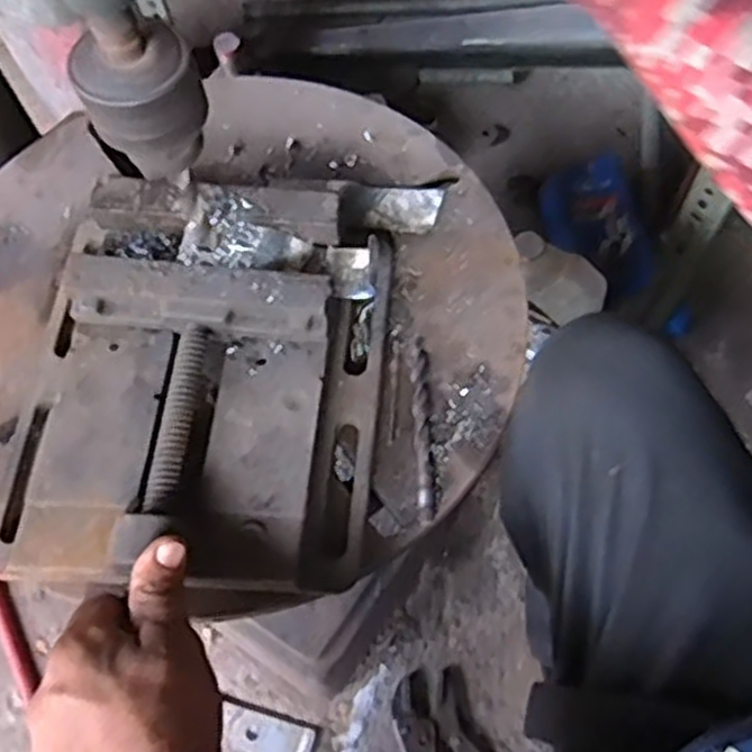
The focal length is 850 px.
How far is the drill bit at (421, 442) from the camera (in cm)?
53.2
